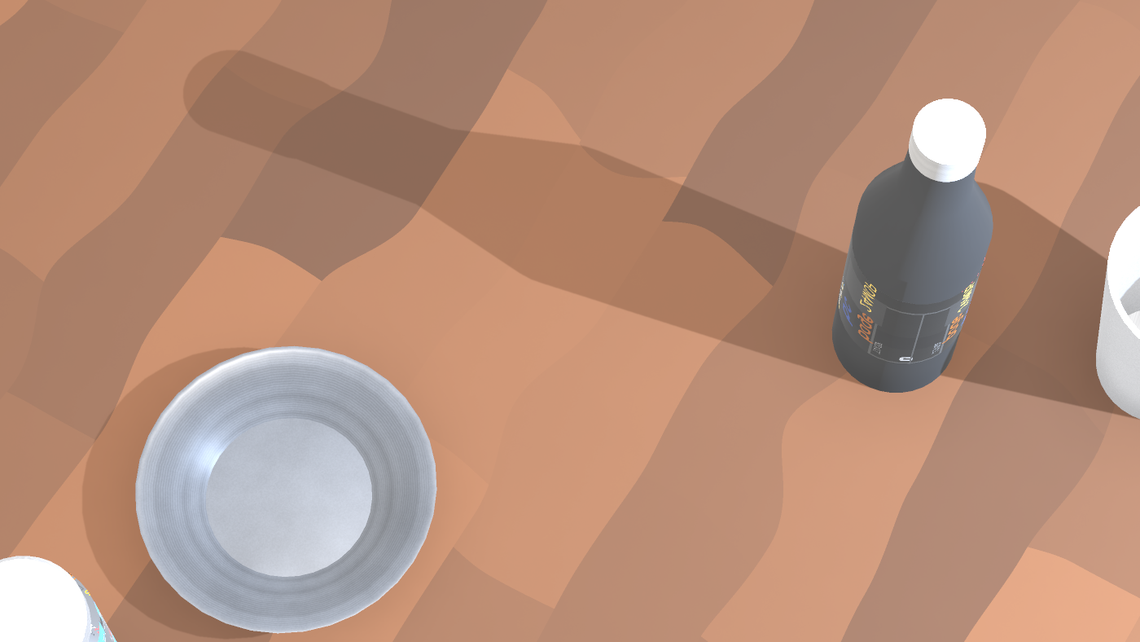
Is the bottle at (915,255) less than 9 feet from the camera?
Yes
What's farther from the viewpoint: the spot at pixel (54,609) or the spot at pixel (247,138)?
spot at pixel (247,138)
From the camera's point of view, is the plate at (286,490) more than 7.7 feet away?
No
I want to know how far the spot at pixel (296,586) is from the camera. Measure in feet. Digits only.
4.5
